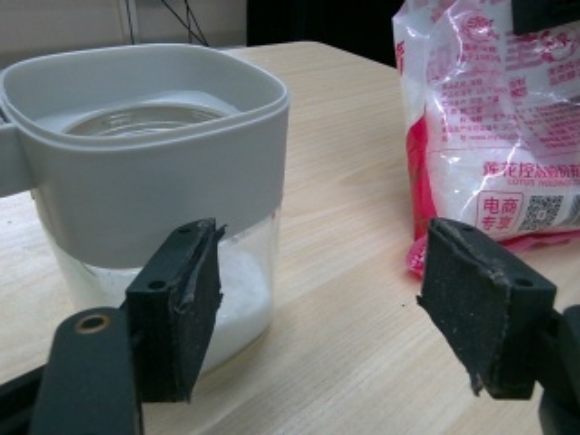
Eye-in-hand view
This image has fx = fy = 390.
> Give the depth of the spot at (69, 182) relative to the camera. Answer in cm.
The spot at (69, 182) sits about 9.1 centimeters away.
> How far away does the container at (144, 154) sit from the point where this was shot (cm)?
About 8.9 centimeters.
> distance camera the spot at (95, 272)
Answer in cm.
Estimated at 10.6 centimeters.
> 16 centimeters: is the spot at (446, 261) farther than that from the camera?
No
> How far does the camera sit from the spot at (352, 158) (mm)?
The depth is 314 millimeters.
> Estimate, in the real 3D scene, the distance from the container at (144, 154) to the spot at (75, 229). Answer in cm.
About 2.9 centimeters, straight-line.
